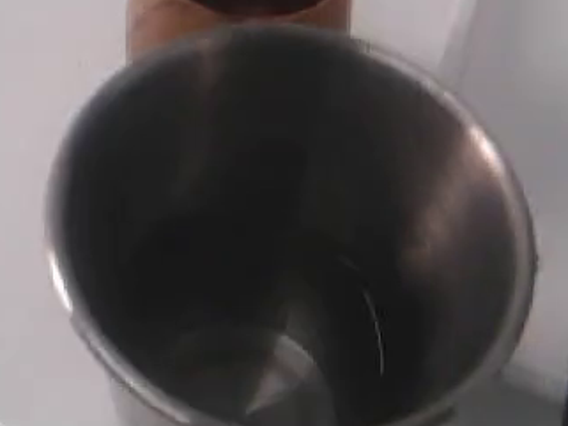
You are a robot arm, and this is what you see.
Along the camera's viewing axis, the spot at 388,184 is 21.7 centimeters out.
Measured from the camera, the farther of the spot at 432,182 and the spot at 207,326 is the spot at 207,326.
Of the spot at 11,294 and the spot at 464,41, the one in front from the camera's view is the spot at 11,294.
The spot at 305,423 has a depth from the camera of 26.7 centimeters.
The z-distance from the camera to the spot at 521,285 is 16.8 centimeters.
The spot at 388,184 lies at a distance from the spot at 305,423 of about 8.8 centimeters.
